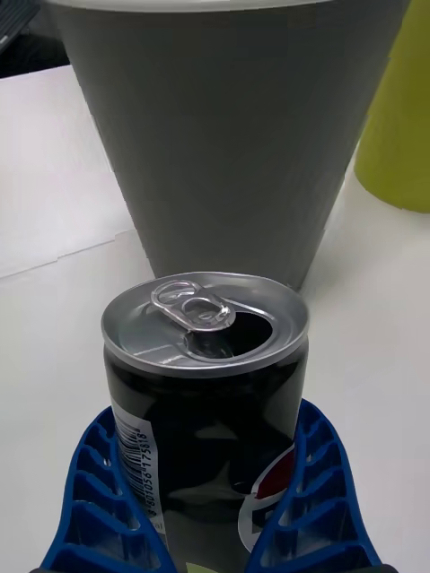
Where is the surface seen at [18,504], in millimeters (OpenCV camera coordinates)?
(-127, 141, 224)

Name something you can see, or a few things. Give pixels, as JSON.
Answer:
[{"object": "opened Pepsi-logo can", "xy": [205, 395]}]

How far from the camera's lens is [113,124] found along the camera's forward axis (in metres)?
0.188

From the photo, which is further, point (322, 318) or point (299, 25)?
point (322, 318)

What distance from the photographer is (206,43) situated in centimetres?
13.4

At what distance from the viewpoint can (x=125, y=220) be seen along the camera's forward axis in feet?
1.327

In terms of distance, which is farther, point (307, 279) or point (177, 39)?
point (307, 279)

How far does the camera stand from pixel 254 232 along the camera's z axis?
226 millimetres

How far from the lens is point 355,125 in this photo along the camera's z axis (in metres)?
0.197

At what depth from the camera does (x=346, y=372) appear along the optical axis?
10.71 inches

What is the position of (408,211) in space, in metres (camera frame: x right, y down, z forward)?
(0.219, -0.085, 0.398)

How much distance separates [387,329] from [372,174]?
0.665ft

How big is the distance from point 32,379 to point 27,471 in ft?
0.230

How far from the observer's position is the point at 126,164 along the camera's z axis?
209mm

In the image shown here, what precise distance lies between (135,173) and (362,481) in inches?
9.37

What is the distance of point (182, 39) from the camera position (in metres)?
0.134

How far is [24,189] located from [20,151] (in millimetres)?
104

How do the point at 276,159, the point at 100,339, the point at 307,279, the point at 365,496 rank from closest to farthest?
the point at 276,159 → the point at 365,496 → the point at 100,339 → the point at 307,279
